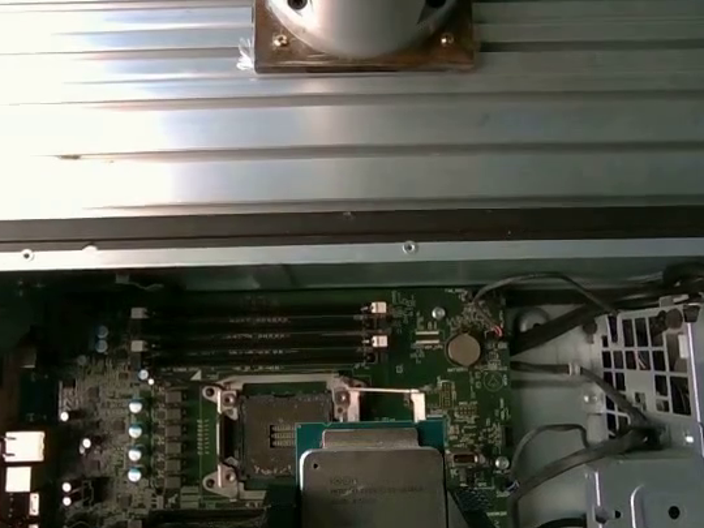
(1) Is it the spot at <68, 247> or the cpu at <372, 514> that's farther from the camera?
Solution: the spot at <68, 247>
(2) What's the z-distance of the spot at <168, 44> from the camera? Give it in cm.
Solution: 37.4 cm
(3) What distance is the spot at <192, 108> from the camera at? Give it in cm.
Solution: 36.6 cm
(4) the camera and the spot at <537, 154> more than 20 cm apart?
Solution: yes
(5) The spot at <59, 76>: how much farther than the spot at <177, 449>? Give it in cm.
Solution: 6.2 cm
